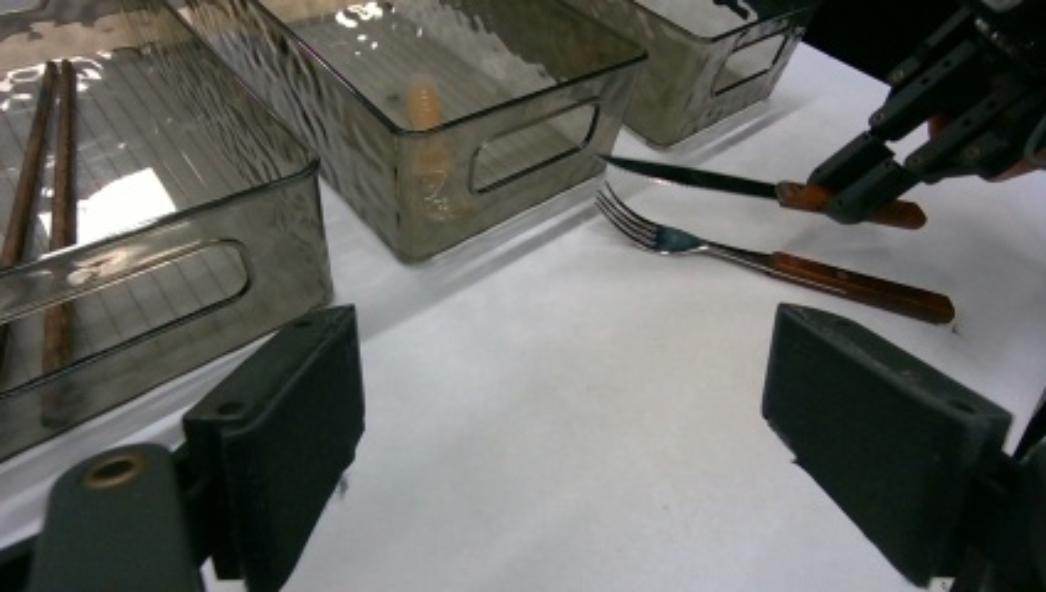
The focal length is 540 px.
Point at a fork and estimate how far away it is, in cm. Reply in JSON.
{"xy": [923, 304], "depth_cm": 28.6}
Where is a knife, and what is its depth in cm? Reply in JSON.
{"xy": [805, 198], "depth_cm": 28.1}
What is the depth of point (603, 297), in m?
0.27
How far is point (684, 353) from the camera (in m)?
0.25
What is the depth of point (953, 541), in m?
0.06
